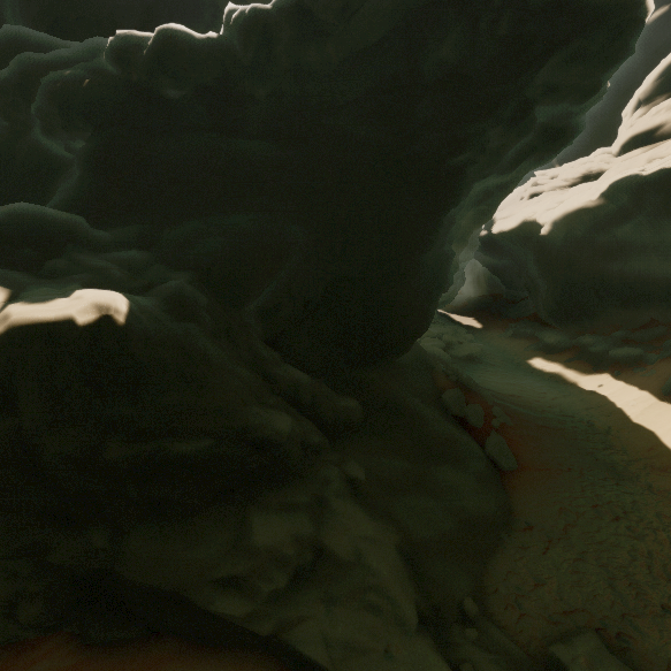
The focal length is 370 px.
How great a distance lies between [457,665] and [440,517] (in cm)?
339

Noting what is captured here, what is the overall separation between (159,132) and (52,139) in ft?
17.3

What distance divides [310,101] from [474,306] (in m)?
37.3

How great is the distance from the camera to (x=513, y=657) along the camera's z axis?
24.2ft

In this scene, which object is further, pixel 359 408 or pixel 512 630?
pixel 359 408

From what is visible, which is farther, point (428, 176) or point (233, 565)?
point (428, 176)

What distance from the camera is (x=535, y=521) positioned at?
34.9 ft

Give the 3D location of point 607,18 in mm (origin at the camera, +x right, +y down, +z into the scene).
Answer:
(8331, -9734, 11451)

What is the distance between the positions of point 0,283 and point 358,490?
9.47 m

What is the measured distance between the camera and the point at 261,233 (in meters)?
11.4

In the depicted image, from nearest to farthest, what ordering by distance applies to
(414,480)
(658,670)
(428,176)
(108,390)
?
(108,390), (658,670), (414,480), (428,176)

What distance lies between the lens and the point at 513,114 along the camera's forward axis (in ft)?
40.7

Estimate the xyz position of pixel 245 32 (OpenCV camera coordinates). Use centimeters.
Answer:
(-345, -1158, 1390)

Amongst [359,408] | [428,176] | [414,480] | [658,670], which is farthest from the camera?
[428,176]

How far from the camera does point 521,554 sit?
9614 mm

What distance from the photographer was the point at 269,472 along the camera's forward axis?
8.64m

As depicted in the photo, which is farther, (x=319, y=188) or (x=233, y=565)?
(x=319, y=188)

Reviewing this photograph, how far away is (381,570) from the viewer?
7392 mm

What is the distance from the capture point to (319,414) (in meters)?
11.1

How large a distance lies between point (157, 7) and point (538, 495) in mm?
46777

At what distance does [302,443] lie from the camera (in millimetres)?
9497

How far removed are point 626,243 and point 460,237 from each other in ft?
41.3

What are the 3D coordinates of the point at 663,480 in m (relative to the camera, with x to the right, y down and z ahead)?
(10.74, 4.75, 12.39)
